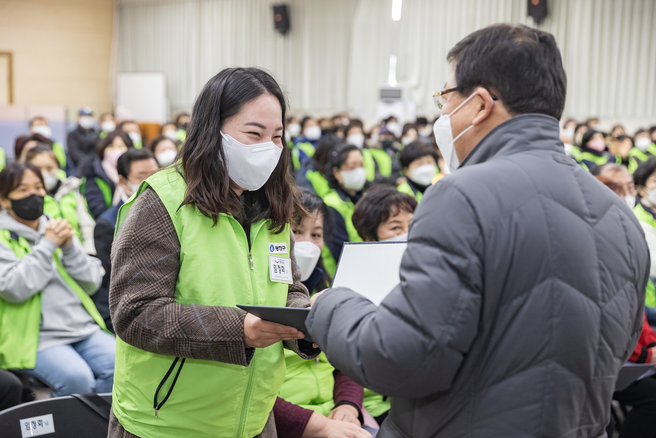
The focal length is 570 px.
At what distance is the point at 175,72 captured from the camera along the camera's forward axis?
14453 millimetres

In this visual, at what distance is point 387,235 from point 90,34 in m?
14.2

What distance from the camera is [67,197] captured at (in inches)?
167

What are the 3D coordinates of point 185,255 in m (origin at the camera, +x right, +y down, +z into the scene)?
(-0.31, 0.08, 1.22)

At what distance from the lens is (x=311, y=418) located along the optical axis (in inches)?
73.0

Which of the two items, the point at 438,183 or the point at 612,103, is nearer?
the point at 438,183

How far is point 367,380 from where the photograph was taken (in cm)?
91

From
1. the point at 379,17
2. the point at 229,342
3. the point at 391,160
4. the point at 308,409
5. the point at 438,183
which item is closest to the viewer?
the point at 438,183

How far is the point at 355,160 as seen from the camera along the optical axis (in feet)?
14.0

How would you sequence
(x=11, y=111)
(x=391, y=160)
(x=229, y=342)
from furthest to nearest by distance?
(x=11, y=111) > (x=391, y=160) > (x=229, y=342)

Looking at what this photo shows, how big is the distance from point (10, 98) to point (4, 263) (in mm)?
13186

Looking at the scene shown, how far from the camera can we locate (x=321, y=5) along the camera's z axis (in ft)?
41.8

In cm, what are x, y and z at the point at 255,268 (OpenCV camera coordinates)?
(-17, 11, 131)

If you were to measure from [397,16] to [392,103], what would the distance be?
1974 mm

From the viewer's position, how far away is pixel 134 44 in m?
14.9

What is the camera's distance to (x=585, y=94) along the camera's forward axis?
35.9 ft

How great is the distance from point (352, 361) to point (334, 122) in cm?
940

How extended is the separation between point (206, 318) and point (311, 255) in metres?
1.11

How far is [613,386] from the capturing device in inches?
39.6

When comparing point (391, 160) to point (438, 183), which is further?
point (391, 160)

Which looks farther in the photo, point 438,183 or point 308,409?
point 308,409

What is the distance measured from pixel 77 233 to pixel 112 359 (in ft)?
3.34

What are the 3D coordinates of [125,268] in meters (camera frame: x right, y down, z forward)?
(-0.42, 0.10, 1.18)
